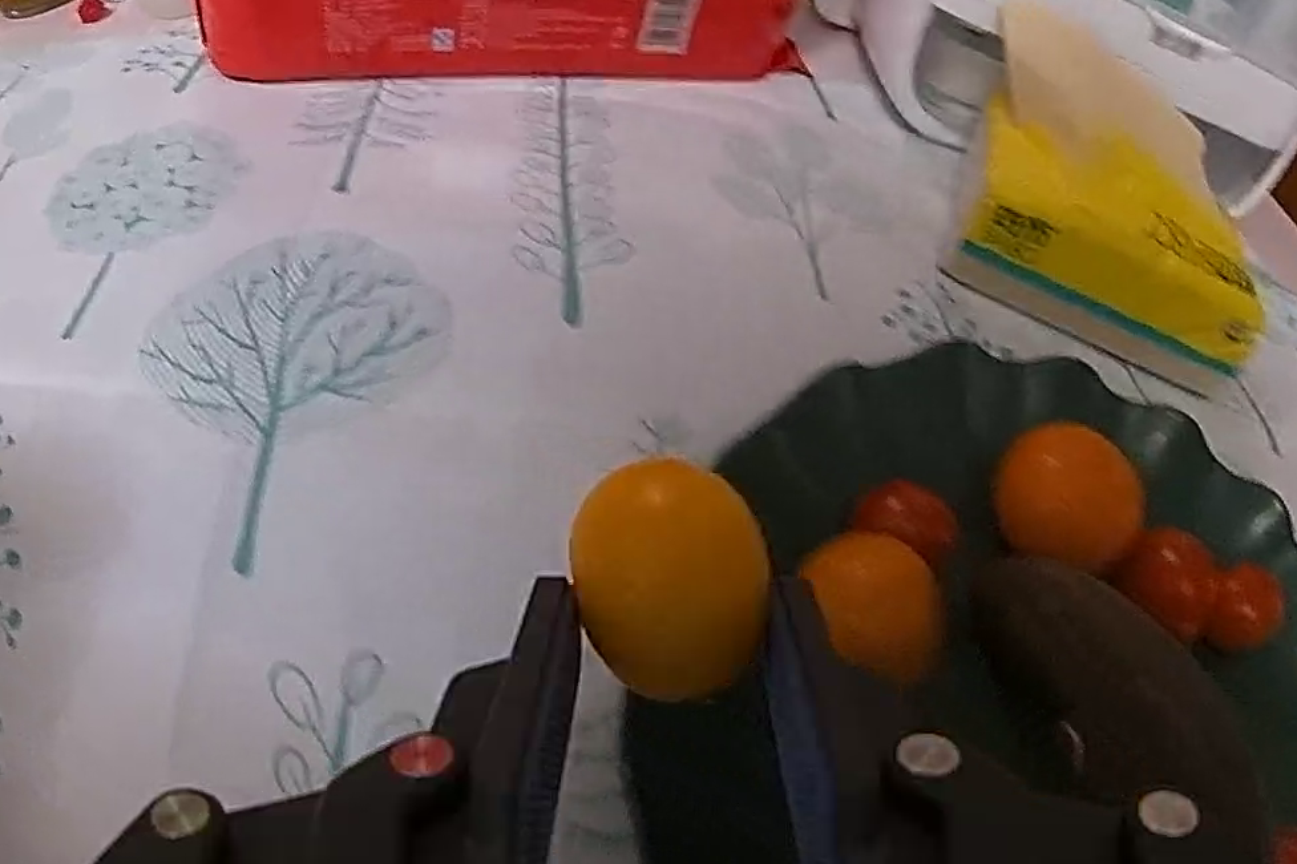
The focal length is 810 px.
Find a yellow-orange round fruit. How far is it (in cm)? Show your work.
Location: (670, 562)
Edges: (643, 460), (700, 695)
Apparent span = √((700 - 643)² + (695 - 460)²) = 242 px
Physical span ≈ 3.6 cm
Distance from the camera = focal length · physical span / apparent span = 810 · 3.6 / 242 = 12.0 cm
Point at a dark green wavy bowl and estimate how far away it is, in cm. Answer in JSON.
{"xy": [936, 418], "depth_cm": 22.7}
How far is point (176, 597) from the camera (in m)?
0.17
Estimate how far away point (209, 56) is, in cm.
31.6
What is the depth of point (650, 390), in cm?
24.1
